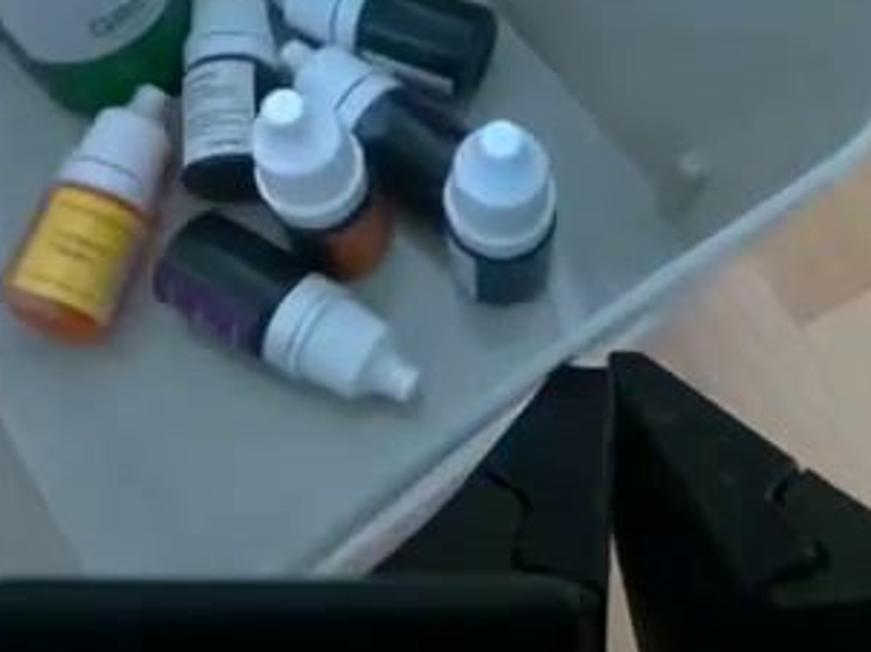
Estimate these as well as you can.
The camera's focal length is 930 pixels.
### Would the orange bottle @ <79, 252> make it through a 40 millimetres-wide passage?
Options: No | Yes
Yes

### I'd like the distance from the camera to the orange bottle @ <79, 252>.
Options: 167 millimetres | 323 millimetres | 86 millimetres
167 millimetres

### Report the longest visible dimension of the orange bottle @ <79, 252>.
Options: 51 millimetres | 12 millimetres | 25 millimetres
51 millimetres

